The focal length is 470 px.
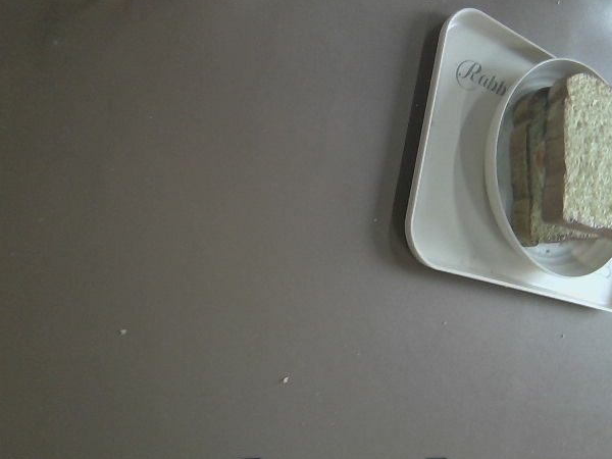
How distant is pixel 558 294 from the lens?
1.461 feet

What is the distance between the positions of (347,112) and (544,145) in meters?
0.176

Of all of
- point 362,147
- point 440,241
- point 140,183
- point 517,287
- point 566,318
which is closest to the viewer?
point 140,183

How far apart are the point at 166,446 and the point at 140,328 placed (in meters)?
0.075

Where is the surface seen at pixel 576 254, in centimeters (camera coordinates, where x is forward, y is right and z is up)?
(45.1, 25.9, -2.4)

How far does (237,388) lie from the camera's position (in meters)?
0.311

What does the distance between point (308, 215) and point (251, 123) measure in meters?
0.074

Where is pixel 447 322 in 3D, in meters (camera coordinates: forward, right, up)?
(0.392, 0.117, -0.077)

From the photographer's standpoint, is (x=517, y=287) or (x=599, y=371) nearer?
(x=517, y=287)

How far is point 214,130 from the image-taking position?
11.94 inches

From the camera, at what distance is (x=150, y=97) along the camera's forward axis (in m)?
0.285

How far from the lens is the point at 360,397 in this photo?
1.162 ft

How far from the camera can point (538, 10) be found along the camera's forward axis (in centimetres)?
44.1

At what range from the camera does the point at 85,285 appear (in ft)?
0.886

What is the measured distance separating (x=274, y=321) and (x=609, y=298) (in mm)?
376

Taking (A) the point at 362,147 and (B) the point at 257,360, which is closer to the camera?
(B) the point at 257,360

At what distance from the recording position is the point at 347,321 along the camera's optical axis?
1.144 ft

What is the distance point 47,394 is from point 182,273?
0.317 ft

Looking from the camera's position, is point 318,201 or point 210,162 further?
point 318,201

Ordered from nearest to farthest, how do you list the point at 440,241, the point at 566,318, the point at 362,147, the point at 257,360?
the point at 257,360, the point at 362,147, the point at 440,241, the point at 566,318

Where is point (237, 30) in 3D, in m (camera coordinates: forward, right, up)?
(0.309, -0.045, 0.130)

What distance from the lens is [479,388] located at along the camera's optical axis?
409mm
